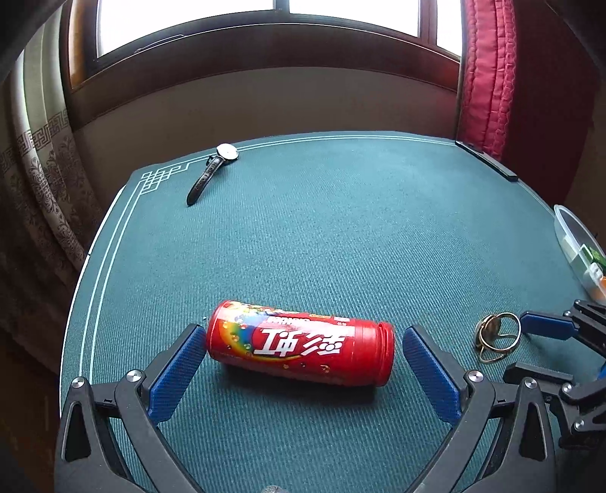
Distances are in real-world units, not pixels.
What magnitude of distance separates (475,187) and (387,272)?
9.51 inches

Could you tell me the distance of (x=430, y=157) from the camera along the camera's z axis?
314mm

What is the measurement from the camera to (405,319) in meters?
0.134

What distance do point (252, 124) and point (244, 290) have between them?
0.448 metres

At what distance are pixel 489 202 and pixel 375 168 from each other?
169 millimetres

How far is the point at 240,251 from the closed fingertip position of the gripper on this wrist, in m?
0.076

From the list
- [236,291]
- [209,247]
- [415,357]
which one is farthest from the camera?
[209,247]

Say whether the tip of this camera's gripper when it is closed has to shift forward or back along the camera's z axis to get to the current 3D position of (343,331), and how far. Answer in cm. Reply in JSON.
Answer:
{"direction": "back", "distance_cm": 2.9}

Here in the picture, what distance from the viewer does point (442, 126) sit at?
0.558 meters

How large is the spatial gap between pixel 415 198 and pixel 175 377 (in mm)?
254

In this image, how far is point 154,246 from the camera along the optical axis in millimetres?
180

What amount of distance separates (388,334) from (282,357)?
50mm

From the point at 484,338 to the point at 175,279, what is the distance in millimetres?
226

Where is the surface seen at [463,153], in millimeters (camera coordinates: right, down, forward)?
(337, -217, 372)

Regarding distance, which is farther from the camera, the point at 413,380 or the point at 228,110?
the point at 228,110

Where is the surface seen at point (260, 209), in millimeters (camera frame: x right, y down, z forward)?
(-39, -43, 209)

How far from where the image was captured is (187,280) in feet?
0.511

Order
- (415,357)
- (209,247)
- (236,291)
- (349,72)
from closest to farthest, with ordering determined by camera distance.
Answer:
(415,357), (236,291), (209,247), (349,72)

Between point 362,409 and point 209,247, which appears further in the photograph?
point 209,247

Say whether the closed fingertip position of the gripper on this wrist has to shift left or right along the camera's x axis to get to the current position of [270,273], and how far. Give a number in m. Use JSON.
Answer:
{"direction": "left", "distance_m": 0.023}

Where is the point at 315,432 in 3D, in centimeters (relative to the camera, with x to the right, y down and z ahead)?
(0.6, 8.8, 9.2)

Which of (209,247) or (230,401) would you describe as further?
(209,247)

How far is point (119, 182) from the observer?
0.429 meters

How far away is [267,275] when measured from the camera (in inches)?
6.26

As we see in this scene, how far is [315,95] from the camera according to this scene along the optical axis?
444mm

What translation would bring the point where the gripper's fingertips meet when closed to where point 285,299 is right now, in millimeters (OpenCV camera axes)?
(-11, -7, 16)

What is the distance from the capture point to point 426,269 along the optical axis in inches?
6.33
